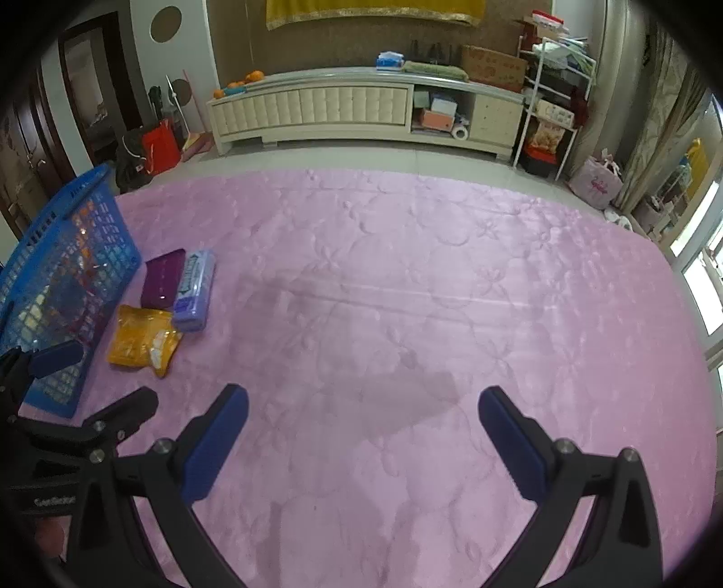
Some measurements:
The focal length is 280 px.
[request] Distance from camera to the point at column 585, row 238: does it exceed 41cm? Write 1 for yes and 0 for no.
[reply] 0
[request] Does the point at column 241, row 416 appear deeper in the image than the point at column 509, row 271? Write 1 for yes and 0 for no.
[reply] 0
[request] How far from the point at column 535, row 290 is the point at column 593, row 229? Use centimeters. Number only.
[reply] 19.7
